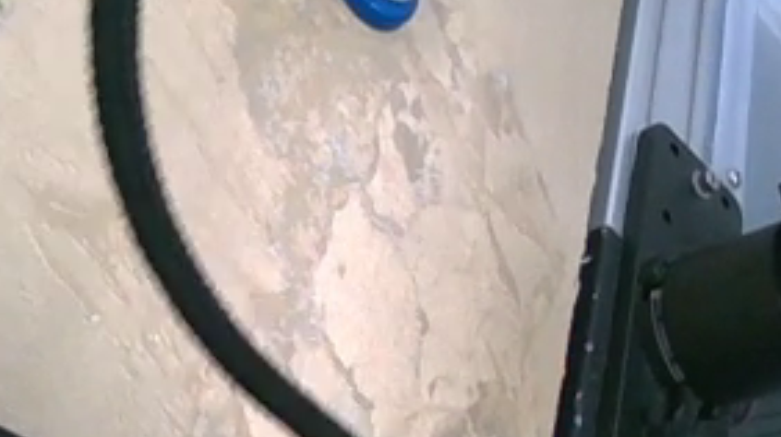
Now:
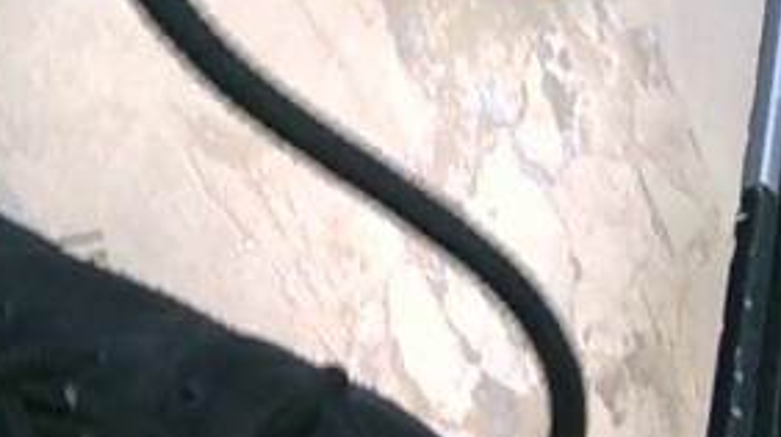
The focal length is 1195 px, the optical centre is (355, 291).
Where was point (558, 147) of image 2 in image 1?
[408, 199]
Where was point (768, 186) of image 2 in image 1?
[613, 228]
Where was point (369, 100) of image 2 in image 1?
[220, 161]
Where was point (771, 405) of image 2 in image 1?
out of view
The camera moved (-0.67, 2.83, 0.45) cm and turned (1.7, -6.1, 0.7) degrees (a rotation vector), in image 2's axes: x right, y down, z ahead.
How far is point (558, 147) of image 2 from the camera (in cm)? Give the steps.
Match in image 1: (408, 199)
Lens distortion: small
With the camera's turn undone = (408, 199) rotated by (-1.7, 6.1, -0.7) degrees = (535, 232)
Disparity in y = 232 - 147 = 85 px
Pixels from centre = 232 - 291 = -59 px
Depth = (focal length * move down - pixels from centre * move ahead) / disparity = (1195 * 2.83 - (-59) * 0.45) / 85 = (3381.85 - (-26.55)) / 85 = 3408.4 / 85 = 40.1 cm
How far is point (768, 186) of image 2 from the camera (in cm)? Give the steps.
Match in image 1: (613, 228)
Lens distortion: small
With the camera's turn undone = (613, 228) rotated by (-1.7, 6.1, -0.7) degrees = (749, 258)
Disparity in y = 258 - 186 = 72 px
Pixels from centre = 258 - 291 = -33 px
Depth = (focal length * move down - pixels from centre * move ahead) / disparity = (1195 * 2.83 - (-33) * 0.45) / 72 = (3381.85 - (-14.85)) / 72 = 3396.7 / 72 = 47.2 cm
